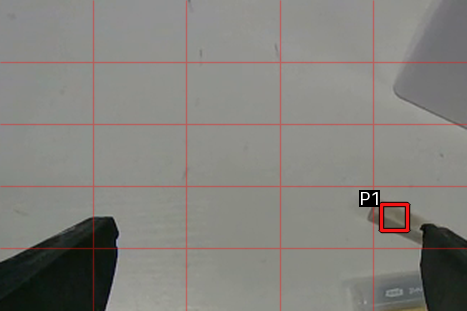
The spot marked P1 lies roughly 27.6 centimeters from the fingertips.
